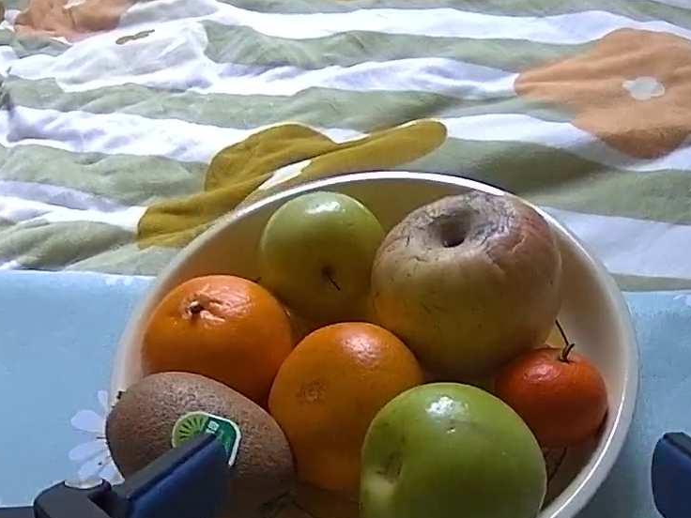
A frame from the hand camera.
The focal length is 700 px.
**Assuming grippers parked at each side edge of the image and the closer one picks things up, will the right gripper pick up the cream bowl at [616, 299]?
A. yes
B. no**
A

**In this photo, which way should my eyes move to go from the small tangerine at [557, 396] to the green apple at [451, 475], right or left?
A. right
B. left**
B

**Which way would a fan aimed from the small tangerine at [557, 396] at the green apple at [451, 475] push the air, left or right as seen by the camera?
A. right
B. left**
B

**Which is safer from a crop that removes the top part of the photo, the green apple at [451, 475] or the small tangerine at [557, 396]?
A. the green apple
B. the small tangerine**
A

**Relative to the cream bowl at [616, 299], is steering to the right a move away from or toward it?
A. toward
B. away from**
A

